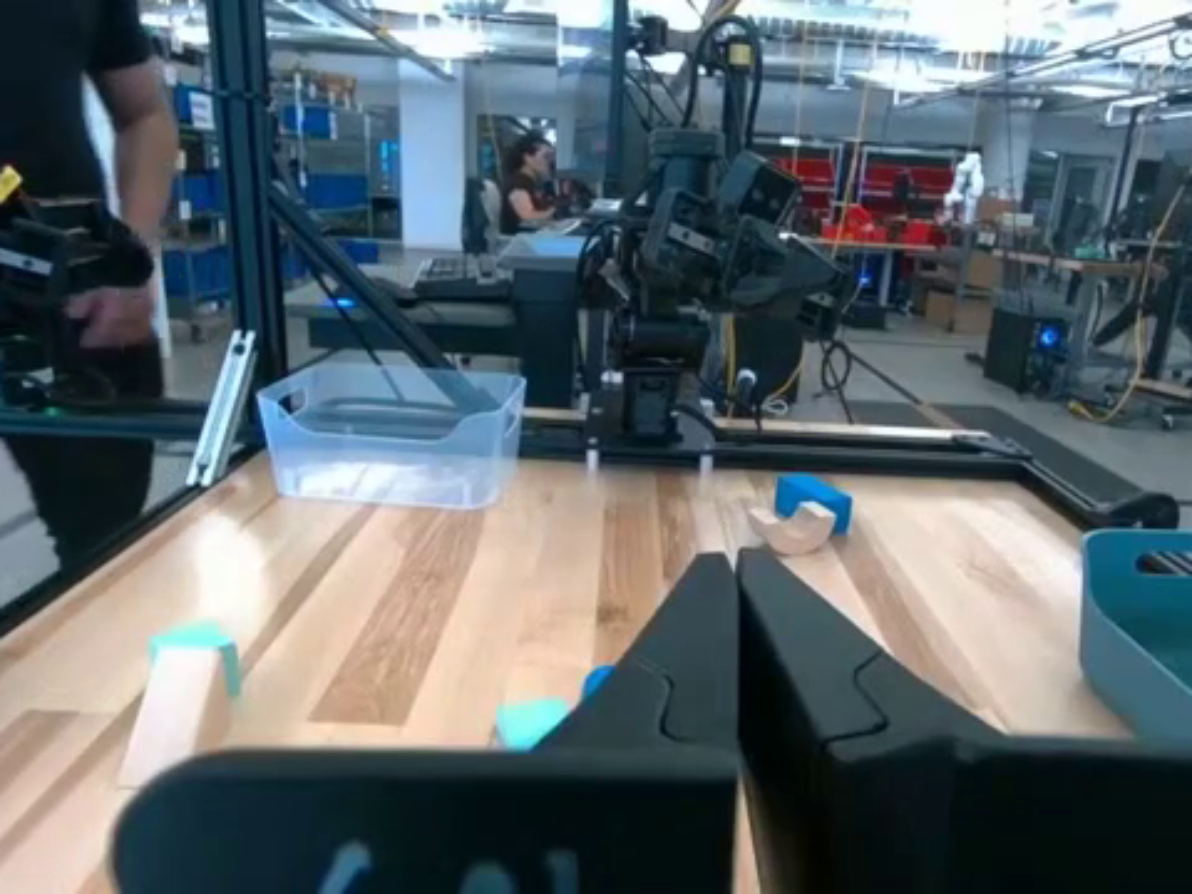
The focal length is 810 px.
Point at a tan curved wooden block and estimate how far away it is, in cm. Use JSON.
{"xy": [798, 532], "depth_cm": 59.7}
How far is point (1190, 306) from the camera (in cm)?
426.0
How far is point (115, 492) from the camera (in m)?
0.611
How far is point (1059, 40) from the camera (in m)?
4.189
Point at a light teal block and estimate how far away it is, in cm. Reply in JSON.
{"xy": [202, 634], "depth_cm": 38.9}
